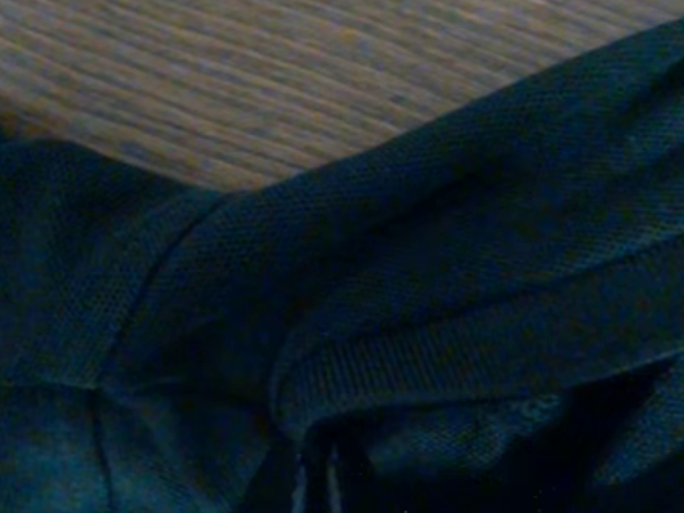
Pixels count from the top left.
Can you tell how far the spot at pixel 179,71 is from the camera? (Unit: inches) 4.3 in
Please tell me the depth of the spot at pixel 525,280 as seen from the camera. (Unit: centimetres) 9.2 cm
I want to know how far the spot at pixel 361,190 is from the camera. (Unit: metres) 0.098 m
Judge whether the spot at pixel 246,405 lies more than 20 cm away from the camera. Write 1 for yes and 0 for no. 0
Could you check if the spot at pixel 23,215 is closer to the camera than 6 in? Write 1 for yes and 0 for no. 1
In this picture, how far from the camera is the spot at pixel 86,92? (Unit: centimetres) 11.0 cm
